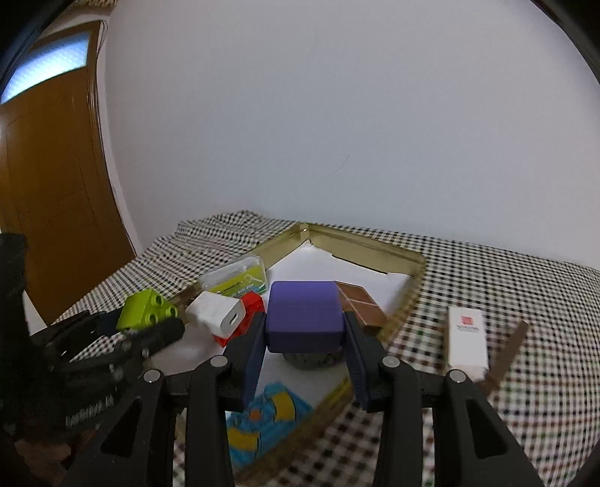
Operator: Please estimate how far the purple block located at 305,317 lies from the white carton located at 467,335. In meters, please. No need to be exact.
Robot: 0.16 m
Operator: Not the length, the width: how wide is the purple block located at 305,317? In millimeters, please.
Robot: 39 mm
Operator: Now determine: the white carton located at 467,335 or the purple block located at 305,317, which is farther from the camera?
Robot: the white carton
